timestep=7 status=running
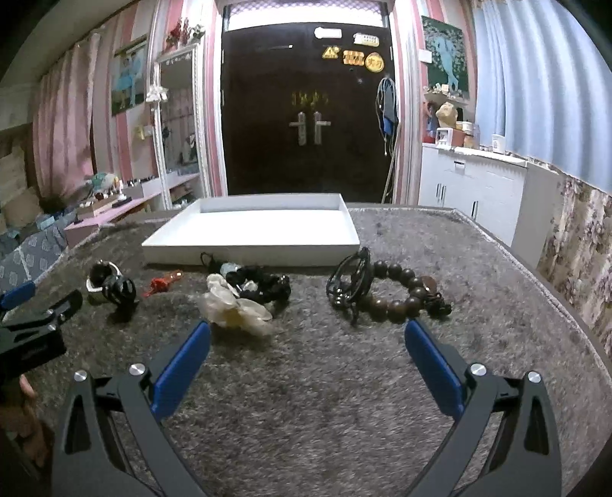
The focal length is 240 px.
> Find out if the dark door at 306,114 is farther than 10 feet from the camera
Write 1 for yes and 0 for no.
0
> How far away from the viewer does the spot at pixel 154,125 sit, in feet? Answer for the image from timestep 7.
I'd say 4.4 feet.
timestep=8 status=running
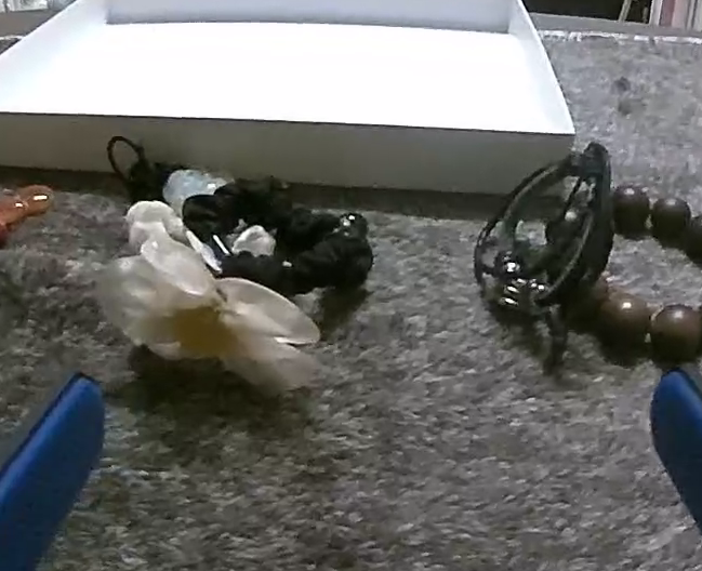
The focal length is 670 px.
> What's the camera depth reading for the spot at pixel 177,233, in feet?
I'd say 0.8 feet.
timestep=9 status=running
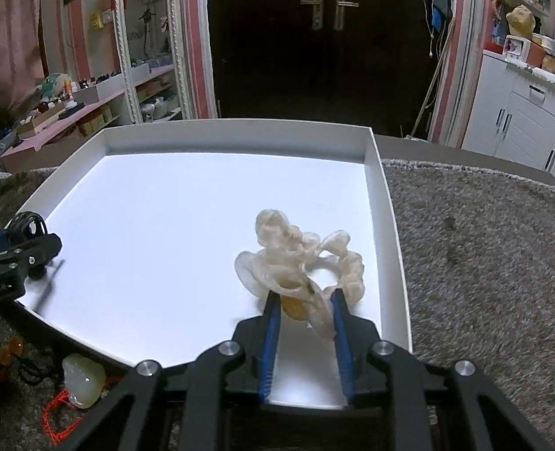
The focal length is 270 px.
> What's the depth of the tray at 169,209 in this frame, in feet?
Roughly 0.7 feet from the viewpoint.
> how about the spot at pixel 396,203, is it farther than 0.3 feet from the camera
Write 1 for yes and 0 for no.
1
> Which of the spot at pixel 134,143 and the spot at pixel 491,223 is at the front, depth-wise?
The spot at pixel 491,223, by the look of it.
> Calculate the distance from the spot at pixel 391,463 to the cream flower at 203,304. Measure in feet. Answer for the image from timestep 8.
Close to 0.2 feet.
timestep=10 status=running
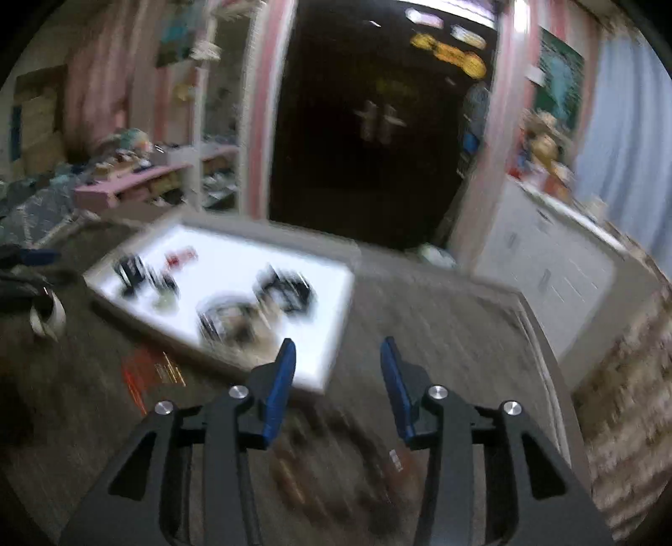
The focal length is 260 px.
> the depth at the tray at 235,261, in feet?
Roughly 1.2 feet.
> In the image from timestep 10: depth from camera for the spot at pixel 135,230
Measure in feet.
1.3 feet from the camera.
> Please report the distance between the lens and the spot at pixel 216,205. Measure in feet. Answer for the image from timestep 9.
The camera is 0.7 feet from the spot at pixel 216,205.
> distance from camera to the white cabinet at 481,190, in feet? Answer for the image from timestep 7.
Roughly 2.9 feet.
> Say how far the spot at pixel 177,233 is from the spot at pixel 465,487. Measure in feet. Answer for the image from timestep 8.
It's about 0.4 feet.
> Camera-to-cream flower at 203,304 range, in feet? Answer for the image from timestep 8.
That's 0.6 feet.
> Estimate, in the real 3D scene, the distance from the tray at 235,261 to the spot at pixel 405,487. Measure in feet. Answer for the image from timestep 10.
approx 1.2 feet
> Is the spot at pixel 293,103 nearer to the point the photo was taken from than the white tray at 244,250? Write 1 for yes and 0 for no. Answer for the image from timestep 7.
0
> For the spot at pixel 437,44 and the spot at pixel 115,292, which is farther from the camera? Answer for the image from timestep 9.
The spot at pixel 437,44 is further away.
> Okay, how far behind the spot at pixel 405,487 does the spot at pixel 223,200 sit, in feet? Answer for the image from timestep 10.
Approximately 6.2 feet.
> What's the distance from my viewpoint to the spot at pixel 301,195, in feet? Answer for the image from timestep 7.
Looks like 1.7 feet.
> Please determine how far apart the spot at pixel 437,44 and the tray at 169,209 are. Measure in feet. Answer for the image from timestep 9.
Straight line: 5.7 feet.
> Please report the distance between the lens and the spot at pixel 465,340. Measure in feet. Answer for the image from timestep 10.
It's roughly 1.0 feet from the lens.
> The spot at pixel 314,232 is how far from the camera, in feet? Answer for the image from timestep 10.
Depth: 6.6 feet.
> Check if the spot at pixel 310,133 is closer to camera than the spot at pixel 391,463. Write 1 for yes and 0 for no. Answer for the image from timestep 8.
0
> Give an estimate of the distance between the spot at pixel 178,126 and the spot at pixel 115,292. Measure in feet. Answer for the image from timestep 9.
Close to 0.7 feet.
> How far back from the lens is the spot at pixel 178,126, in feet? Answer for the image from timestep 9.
The camera is 0.9 feet from the spot at pixel 178,126.
